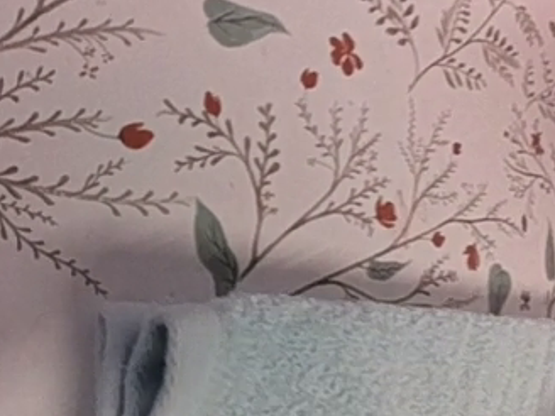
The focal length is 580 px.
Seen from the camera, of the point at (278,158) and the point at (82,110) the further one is the point at (278,158).
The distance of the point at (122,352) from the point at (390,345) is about 8.8 cm.
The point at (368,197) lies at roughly 20.3 cm from the camera.
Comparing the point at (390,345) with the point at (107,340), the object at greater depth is the point at (390,345).
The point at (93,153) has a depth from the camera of 14.6 cm.
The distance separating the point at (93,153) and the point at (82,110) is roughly 1.2 cm.
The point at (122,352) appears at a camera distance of 13.8 cm.
